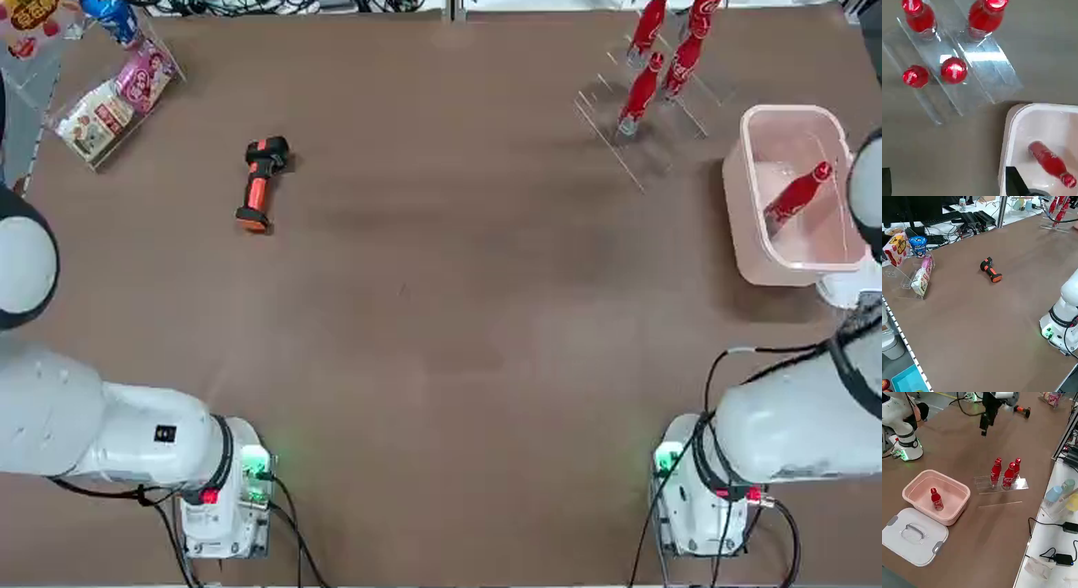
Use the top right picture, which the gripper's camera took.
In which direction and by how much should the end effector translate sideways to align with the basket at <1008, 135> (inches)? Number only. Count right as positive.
4.8

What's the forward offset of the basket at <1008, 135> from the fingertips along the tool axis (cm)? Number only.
29.6

